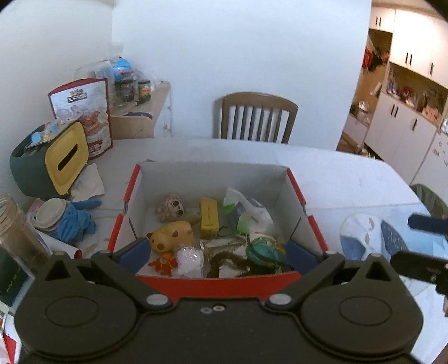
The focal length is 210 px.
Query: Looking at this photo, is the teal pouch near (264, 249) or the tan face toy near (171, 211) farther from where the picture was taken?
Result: The tan face toy
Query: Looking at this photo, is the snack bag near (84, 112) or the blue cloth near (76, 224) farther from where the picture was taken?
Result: The snack bag
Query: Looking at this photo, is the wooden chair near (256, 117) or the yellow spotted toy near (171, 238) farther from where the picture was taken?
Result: The wooden chair
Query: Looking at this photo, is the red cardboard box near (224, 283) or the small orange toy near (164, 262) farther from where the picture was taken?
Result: The small orange toy
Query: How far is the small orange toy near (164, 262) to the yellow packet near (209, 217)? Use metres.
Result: 0.112 metres
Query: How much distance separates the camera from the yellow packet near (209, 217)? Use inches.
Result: 14.4 inches
